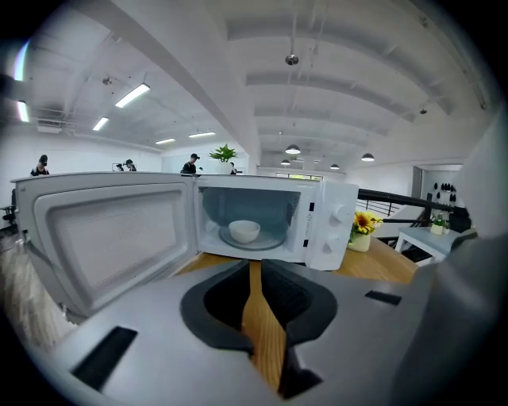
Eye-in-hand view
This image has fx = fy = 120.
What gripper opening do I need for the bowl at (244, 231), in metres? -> approximately 0.089 metres
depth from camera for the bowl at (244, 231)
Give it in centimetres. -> approximately 38.3 centimetres
